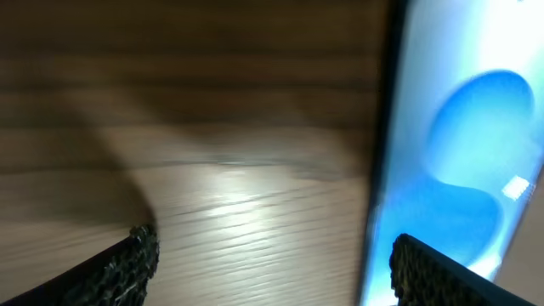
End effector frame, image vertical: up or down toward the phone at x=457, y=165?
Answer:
up
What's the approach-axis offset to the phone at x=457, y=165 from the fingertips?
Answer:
about 21 millimetres
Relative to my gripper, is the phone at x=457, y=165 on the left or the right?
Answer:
right
